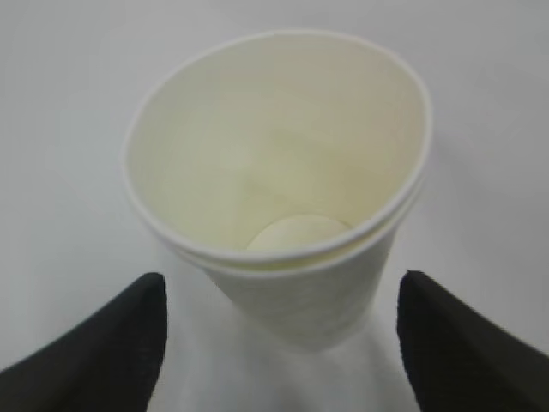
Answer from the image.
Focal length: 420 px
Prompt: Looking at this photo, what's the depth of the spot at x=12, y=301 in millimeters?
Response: 174

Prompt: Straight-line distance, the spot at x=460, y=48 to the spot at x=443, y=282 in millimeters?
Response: 139

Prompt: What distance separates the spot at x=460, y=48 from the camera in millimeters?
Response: 228

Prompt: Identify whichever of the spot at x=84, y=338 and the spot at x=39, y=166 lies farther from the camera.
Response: spot at x=39, y=166

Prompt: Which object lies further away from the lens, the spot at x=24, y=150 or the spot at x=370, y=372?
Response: spot at x=24, y=150

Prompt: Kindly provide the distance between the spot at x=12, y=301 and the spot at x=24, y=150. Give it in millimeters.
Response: 95

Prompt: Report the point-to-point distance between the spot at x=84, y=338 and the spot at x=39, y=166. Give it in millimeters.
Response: 169

